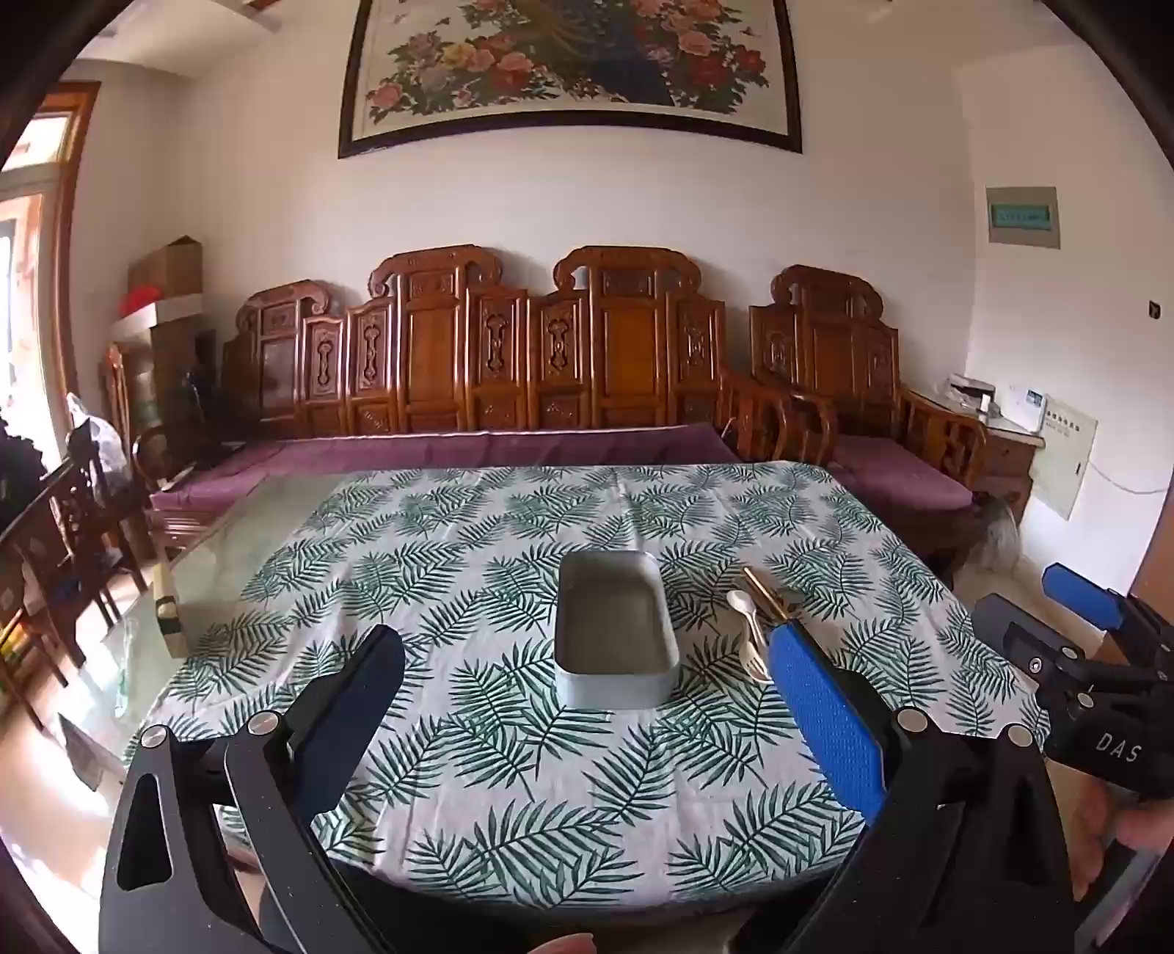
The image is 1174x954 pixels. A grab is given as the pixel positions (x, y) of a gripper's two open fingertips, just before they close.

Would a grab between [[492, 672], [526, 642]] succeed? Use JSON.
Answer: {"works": false, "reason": "misses"}

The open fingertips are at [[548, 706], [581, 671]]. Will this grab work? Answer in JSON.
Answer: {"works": true}

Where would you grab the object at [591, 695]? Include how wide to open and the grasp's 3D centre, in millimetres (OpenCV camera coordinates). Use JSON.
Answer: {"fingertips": [[533, 650], [585, 673]], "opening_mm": 62, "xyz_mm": [-28, 165, 440]}

